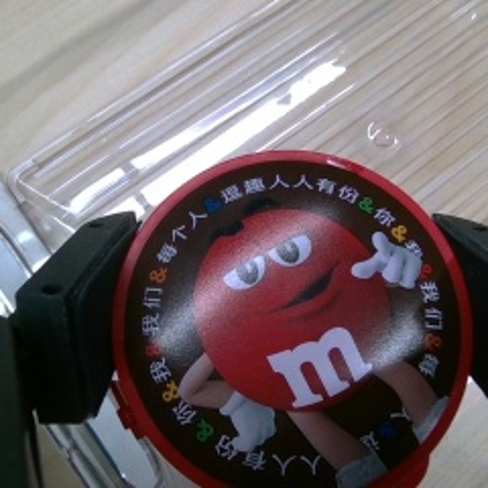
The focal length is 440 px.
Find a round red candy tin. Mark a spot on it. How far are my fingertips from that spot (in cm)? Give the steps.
Where the fingertips would meet: pixel (294, 269), depth ~ 11.2 cm
Round red candy tin: pixel (291, 314), depth ~ 8.1 cm
Forward = object depth - fingertip depth = 8.1 - 11.2 = -3.1 cm
Right of the fingertips ~ -0.3 cm
Down from the fingertips ~ 0.6 cm
Total distance = sqrt(forward**2 + right**2 + down**2) = sqrt((-3.1)**2 + (-0.3)**2 + 0.6**2) = 3.2 cm
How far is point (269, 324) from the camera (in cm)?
8.0
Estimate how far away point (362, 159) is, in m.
0.172
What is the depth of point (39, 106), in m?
0.174
